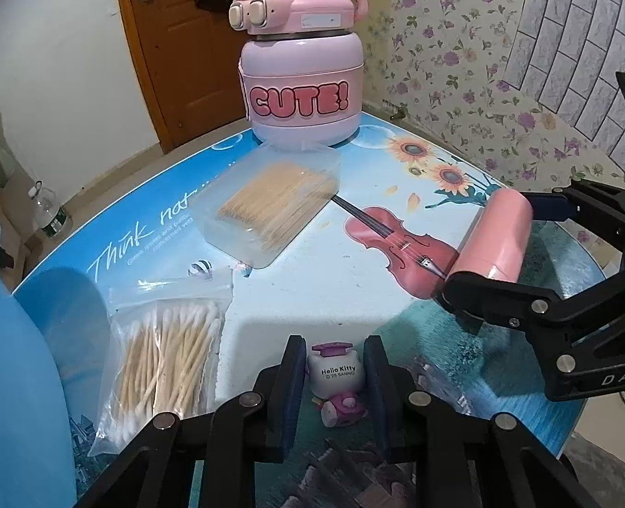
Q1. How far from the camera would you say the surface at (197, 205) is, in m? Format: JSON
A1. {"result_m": 0.203}

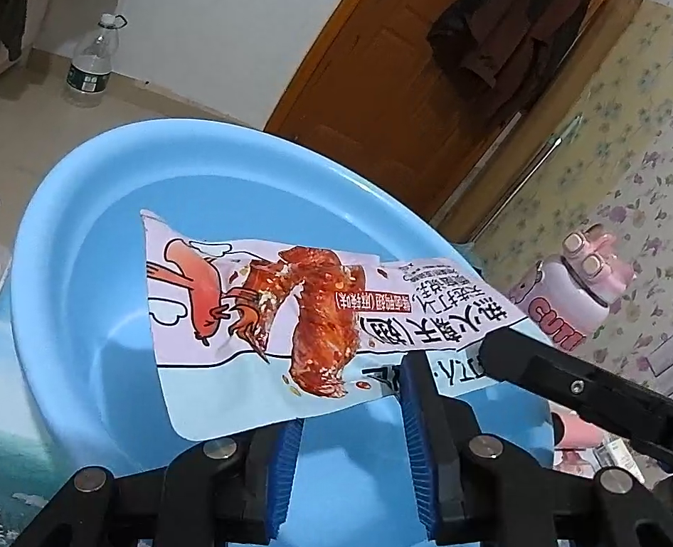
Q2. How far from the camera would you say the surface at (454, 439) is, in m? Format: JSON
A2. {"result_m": 0.085}

